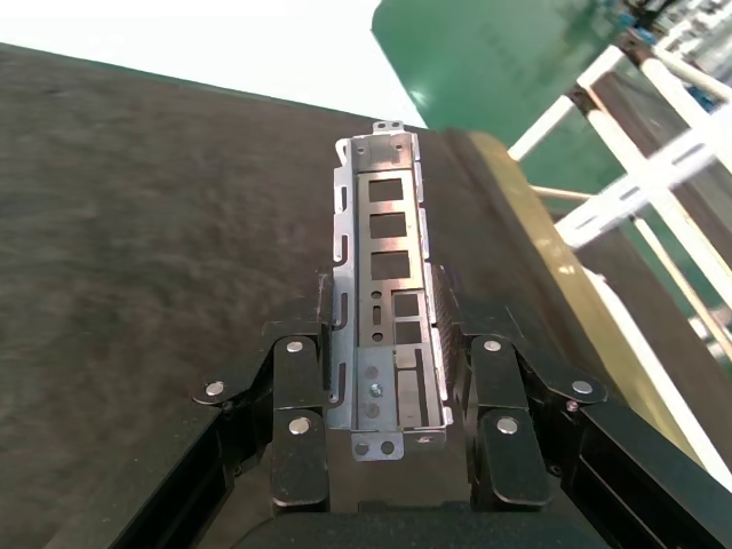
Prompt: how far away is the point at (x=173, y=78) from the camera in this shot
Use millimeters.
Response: 264

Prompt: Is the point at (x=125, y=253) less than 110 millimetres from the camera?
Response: Nope

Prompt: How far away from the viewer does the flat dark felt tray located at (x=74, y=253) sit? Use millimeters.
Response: 183

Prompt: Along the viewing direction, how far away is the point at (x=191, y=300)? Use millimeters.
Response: 199

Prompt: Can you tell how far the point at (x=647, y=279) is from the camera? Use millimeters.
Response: 1450

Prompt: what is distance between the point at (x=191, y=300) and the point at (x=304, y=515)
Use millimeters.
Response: 144

